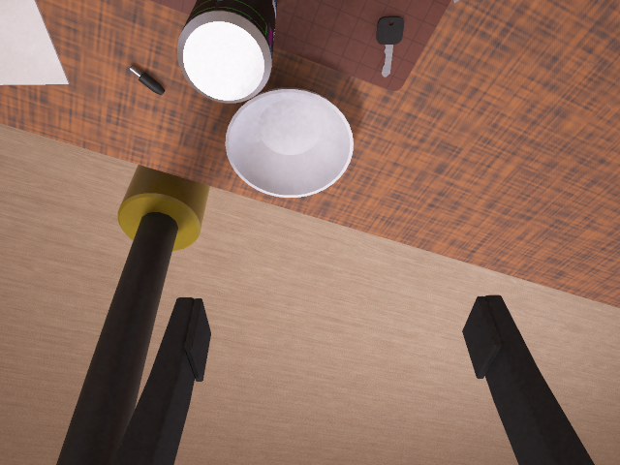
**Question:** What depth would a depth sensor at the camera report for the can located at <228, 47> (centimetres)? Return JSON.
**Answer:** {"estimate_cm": 24.0}

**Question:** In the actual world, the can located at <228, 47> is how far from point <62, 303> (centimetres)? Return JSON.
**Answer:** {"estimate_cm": 193.9}

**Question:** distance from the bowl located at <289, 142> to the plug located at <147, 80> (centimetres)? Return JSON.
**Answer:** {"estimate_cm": 13.9}

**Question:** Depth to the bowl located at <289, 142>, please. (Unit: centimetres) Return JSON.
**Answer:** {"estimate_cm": 43.6}

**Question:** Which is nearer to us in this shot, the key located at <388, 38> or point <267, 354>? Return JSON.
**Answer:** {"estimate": "key located at <388, 38>"}

